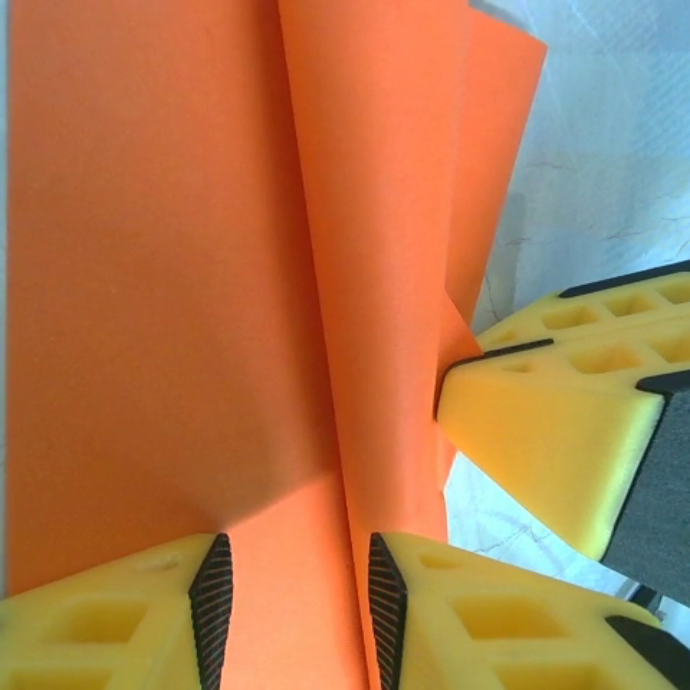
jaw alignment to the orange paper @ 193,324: left by 1 centimeter; up by 4 centimeters
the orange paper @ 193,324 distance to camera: 8 centimeters
